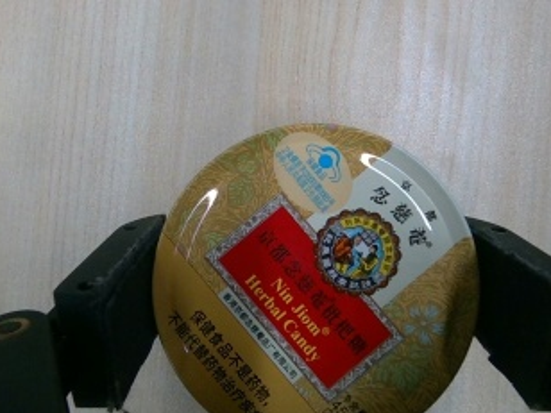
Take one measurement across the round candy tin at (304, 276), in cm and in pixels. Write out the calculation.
True size ≈ 6.2 cm
Edges: (154, 276), (476, 276)
Size in pixels = 476 − 154 = 322 px
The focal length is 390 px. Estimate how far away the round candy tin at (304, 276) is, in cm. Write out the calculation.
Distance from the camera = focal length × true size ÷ size in pixels = 390 × 6.2 ÷ 322 = 7.5 cm
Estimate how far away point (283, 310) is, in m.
0.071
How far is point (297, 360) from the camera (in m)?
0.071
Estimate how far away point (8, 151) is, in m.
0.108
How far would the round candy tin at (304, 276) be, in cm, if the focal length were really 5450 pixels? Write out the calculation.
Distance from the camera = focal length × true size ÷ size in pixels = 5450 × 6.2 ÷ 322 = 104.9 cm
